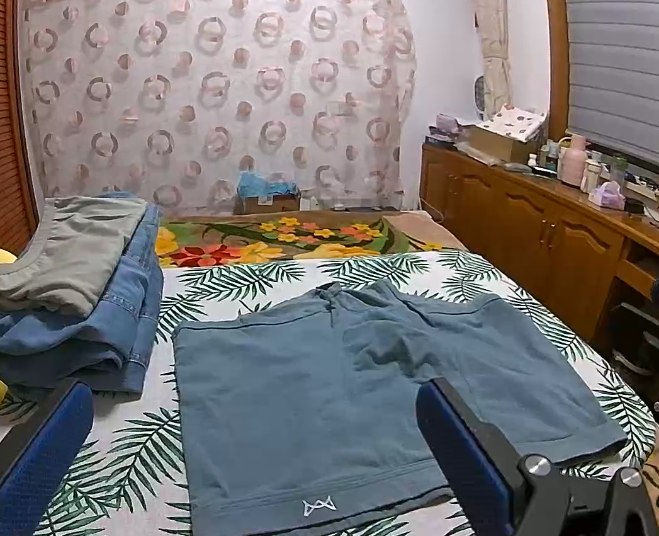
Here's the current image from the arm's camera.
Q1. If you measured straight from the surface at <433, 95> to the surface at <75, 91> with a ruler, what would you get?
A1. I'd say 203.8 cm.

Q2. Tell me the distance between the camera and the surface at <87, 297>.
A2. Depth: 27.5 cm.

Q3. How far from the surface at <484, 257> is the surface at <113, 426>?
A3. 186.8 cm or so.

